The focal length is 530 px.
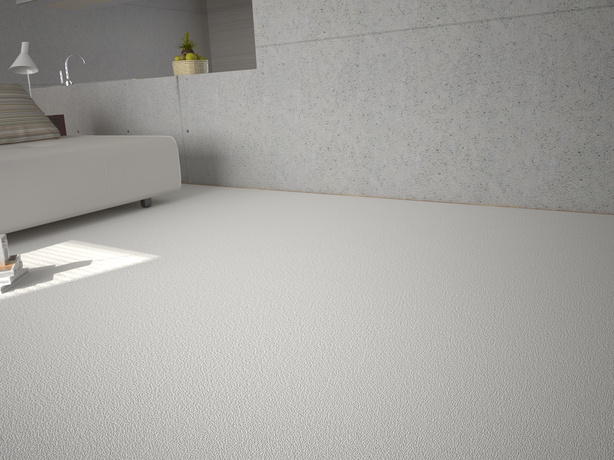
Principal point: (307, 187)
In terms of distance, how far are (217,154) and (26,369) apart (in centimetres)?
323

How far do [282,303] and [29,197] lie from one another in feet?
6.47

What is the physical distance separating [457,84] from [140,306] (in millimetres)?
2438

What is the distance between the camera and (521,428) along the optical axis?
4.14 feet

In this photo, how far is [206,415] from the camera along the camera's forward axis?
4.52 feet

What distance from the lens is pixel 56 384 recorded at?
1576 millimetres

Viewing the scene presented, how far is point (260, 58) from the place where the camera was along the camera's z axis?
4330mm

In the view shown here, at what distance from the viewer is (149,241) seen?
3.09 meters

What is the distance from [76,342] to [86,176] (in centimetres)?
189

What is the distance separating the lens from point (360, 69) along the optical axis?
3854 mm

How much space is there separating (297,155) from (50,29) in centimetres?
504

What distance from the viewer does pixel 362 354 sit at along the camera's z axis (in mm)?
1648

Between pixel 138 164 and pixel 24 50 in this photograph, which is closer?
pixel 138 164

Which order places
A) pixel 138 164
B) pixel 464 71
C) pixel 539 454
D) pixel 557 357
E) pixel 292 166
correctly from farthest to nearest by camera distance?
pixel 292 166 > pixel 138 164 > pixel 464 71 > pixel 557 357 > pixel 539 454

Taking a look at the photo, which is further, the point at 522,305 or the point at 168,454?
the point at 522,305

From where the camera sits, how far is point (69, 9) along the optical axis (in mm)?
6564

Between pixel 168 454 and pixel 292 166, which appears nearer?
pixel 168 454

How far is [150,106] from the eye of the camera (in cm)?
516

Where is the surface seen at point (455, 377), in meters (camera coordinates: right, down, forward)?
(0.42, 0.54, 1.49)

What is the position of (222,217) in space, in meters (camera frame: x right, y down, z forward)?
(-0.57, 0.20, 3.60)

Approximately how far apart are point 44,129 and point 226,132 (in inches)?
59.7

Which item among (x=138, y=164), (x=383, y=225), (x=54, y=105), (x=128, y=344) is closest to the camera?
(x=128, y=344)

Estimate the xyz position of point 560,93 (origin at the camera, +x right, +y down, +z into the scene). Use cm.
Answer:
(151, -56, 317)
